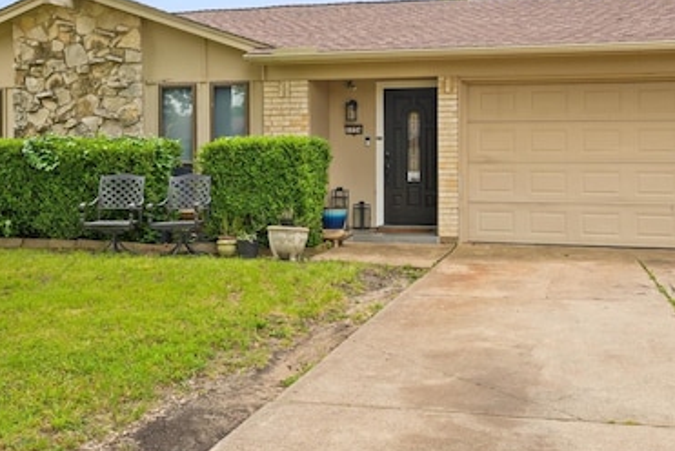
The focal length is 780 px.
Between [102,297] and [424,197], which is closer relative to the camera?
[102,297]

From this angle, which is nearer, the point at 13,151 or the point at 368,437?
the point at 368,437

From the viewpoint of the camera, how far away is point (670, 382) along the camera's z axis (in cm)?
435

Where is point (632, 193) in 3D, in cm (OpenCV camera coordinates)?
(396, -43, 1036)

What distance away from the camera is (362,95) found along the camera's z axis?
1181 cm

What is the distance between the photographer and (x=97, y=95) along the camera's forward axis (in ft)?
38.2

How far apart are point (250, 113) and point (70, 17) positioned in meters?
3.14

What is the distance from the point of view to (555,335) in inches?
216

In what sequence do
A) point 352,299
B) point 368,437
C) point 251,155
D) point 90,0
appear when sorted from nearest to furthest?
point 368,437 < point 352,299 < point 251,155 < point 90,0

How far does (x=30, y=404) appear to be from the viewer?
3.99 meters

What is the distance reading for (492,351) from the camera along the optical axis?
507 centimetres

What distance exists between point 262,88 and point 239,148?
6.31 feet

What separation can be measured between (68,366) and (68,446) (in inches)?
44.8

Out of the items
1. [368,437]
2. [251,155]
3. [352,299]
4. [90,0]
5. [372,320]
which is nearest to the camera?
[368,437]

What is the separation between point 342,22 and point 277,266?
5721mm

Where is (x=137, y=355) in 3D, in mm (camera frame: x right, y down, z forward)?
(-1232, 798, 4872)

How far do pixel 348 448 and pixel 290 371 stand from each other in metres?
1.46

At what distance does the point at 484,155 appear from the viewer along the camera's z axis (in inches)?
427

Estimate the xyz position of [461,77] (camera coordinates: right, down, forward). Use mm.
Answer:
(1701, -2040, 10577)

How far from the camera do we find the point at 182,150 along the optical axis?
11295 mm

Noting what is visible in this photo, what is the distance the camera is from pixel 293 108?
11.0 metres

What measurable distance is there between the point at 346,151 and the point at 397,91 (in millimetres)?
1209

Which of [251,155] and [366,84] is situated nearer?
[251,155]
